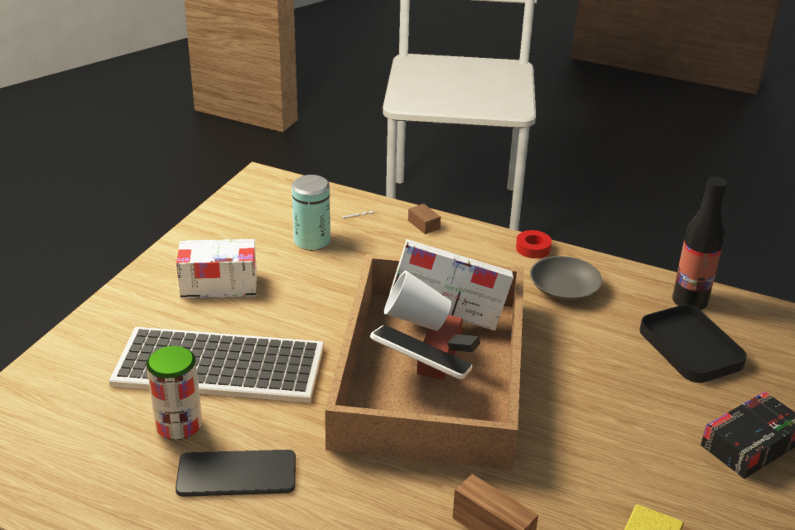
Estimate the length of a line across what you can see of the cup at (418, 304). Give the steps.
Actual span ≈ 6.0 cm
Edge pixels: (410, 321), (428, 286)
Apparent span = √((428 − 410)² + (321 − 286)²) = 39 px
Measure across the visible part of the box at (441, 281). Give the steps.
Actual span ≈ 17.5 cm
Edge pixels: (398, 268), (505, 301)
Apparent span = √((505 − 398)² + (301 − 268)²) = 112 px
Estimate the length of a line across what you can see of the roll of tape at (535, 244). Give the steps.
Actual span ≈ 6.2 cm
Edge pixels: (516, 244), (551, 244)
Apparent span = 551 − 516 = 35 px
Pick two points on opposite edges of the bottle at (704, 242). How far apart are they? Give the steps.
Actual span ≈ 5.8 cm
Edge pixels: (685, 238), (721, 246)
Apparent span = √((721 − 685)² + (246 − 238)²) = 37 px
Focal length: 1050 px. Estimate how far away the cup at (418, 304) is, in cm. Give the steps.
Distance = focal length × actual span ÷ apparent span = 1050 × 6.0 ÷ 39 = 161.5 cm
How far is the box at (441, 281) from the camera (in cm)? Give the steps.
Distance = focal length × actual span ÷ apparent span = 1050 × 17.5 ÷ 112 = 164.1 cm
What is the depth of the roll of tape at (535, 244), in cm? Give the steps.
Distance = focal length × actual span ÷ apparent span = 1050 × 6.2 ÷ 35 = 186.0 cm
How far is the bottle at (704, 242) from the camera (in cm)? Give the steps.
Distance = focal length × actual span ÷ apparent span = 1050 × 5.8 ÷ 37 = 164.6 cm
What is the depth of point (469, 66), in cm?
324.8
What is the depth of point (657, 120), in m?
3.993
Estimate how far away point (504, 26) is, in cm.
473.2
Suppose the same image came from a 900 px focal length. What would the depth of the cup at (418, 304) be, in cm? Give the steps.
Distance = focal length × actual span ÷ apparent span = 900 × 6.0 ÷ 39 = 138.5 cm
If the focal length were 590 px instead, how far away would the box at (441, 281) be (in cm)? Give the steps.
Distance = focal length × actual span ÷ apparent span = 590 × 17.5 ÷ 112 = 92.2 cm
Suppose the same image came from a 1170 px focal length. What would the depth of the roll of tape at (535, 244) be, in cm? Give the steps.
Distance = focal length × actual span ÷ apparent span = 1170 × 6.2 ÷ 35 = 207.3 cm
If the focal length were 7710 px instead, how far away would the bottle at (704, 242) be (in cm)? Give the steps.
Distance = focal length × actual span ÷ apparent span = 7710 × 5.8 ÷ 37 = 1208.6 cm
